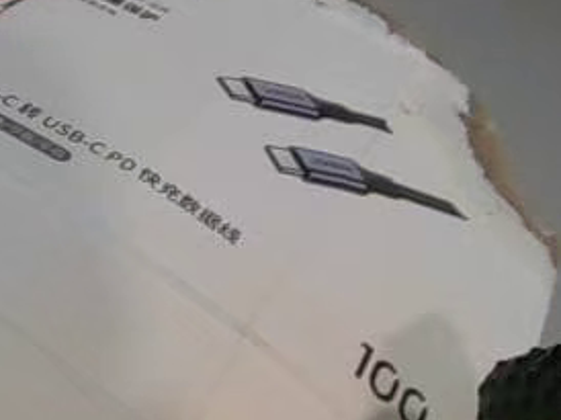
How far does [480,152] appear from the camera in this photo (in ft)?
0.537

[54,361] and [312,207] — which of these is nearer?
[54,361]

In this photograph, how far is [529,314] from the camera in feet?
0.458

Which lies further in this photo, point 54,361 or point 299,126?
point 299,126

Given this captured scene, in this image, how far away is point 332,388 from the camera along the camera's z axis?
0.106 m

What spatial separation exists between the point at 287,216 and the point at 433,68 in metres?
0.066

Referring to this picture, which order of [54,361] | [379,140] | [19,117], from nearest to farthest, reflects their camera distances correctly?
1. [54,361]
2. [19,117]
3. [379,140]

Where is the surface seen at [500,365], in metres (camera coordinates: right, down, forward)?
(0.027, 0.019, 0.105)

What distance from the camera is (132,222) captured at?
105mm

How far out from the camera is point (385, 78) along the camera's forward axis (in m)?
0.164

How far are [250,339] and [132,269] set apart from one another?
1.7cm

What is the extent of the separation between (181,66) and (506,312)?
0.066m

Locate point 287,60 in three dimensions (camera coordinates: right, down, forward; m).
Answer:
(0.001, -0.027, 0.154)

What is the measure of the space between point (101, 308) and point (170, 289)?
0.010 meters

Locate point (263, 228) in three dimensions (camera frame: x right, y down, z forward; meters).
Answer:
(-0.003, 0.003, 0.117)

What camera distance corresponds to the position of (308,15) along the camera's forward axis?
171 mm

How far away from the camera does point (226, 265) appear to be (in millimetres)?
108

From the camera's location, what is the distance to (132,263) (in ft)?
0.329

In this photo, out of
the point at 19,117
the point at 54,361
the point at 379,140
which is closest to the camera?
the point at 54,361

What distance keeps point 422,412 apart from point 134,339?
1.73 inches

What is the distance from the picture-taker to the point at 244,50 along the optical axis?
0.495ft

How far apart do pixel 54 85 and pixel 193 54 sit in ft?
0.097
